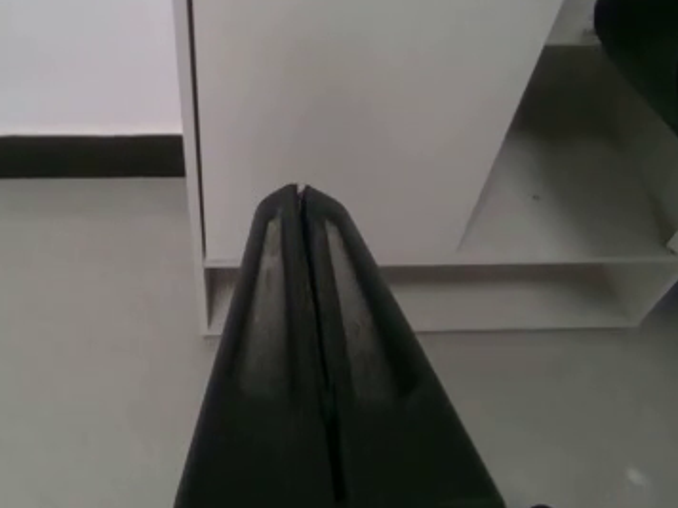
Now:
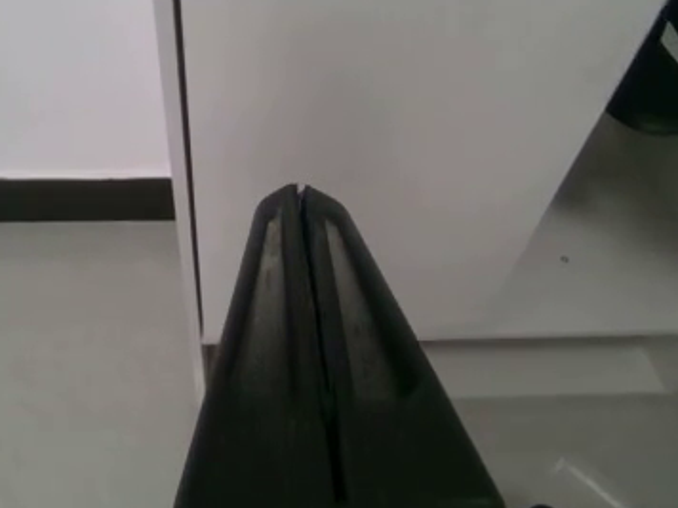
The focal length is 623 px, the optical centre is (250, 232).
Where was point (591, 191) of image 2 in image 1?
[558, 138]
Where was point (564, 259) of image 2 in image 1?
[533, 196]
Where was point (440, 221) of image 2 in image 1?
[416, 138]
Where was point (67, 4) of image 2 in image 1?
out of view
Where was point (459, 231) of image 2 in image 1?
[433, 148]
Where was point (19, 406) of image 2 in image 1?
[37, 338]
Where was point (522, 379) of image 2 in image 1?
[499, 313]
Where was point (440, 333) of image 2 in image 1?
[421, 256]
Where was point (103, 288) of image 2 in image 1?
[113, 235]
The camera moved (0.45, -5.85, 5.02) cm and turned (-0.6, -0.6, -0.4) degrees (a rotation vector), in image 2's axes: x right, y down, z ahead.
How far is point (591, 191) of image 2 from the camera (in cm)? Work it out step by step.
Match in image 1: (558, 138)
Lens distortion: small
Without the rotation = (558, 138) rotated by (0.6, 0.6, 0.4) degrees = (567, 133)
Parallax in y = 133 - 191 = -58 px
Pixels from centre = 133 - 232 = -99 px
Depth = (focal length * move down - pixels from centre * move ahead) / parallax = (623 * (-5.85) - (-99) * 5.02) / (-58) = (-3644.55 - (-496.98)) / (-58) = -3147.57 / (-58) = 54.3 cm
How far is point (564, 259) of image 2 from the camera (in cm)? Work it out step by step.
Match in image 1: (533, 196)
Lens distortion: small
Without the rotation = (533, 196) rotated by (0.6, 0.6, 0.4) degrees = (541, 191)
Parallax in y = 191 - 259 = -68 px
Pixels from centre = 191 - 232 = -41 px
Depth = (focal length * move down - pixels from centre * move ahead) / parallax = (623 * (-5.85) - (-41) * 5.02) / (-68) = (-3644.55 - (-205.82)) / (-68) = -3438.73 / (-68) = 50.6 cm
